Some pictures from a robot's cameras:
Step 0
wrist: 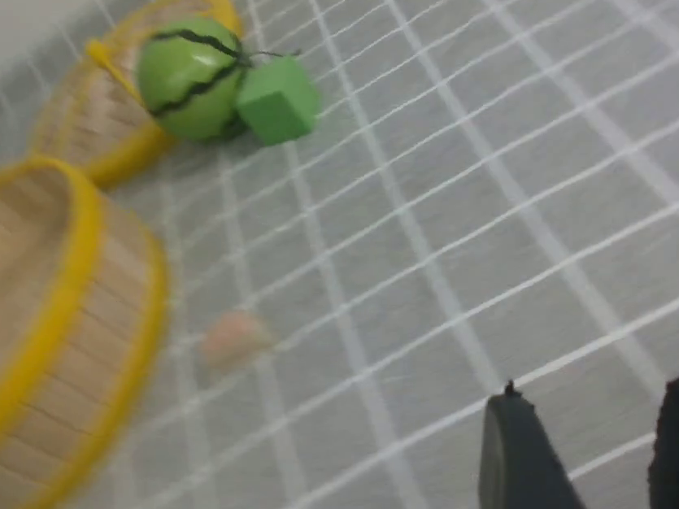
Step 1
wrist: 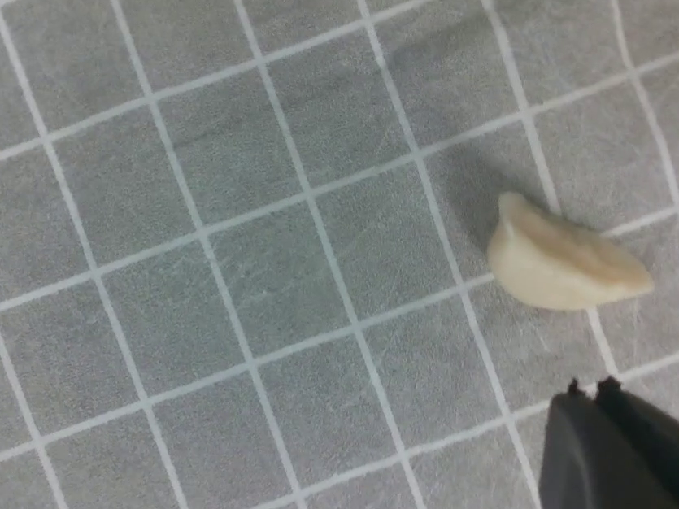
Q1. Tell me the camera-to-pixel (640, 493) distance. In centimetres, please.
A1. 8.5cm

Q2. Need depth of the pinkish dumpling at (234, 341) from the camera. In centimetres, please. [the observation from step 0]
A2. 39.3cm

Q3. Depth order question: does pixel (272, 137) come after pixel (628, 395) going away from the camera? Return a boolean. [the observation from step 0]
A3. true

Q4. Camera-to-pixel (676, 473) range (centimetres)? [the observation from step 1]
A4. 8.9cm

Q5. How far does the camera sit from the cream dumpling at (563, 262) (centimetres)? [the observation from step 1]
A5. 24.1cm

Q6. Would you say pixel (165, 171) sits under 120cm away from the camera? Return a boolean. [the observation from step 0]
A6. true

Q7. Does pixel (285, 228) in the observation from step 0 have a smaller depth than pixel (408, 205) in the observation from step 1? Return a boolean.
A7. false

